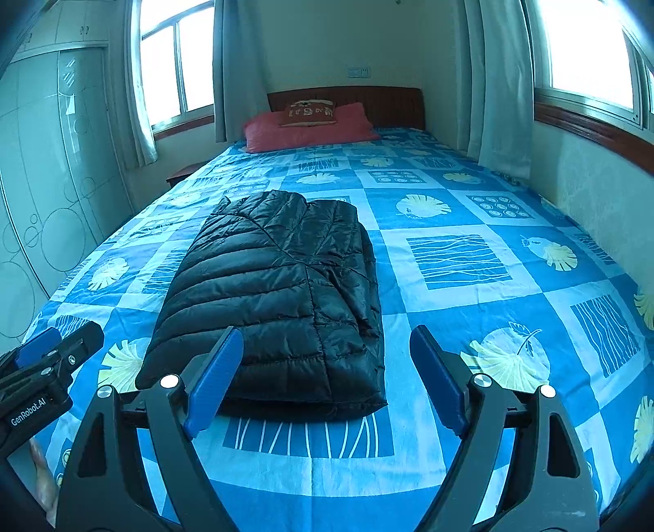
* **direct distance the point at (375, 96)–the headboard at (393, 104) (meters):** 0.143
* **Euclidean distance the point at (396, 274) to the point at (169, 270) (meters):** 0.423
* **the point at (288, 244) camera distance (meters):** 0.299
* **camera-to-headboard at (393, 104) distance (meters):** 1.551
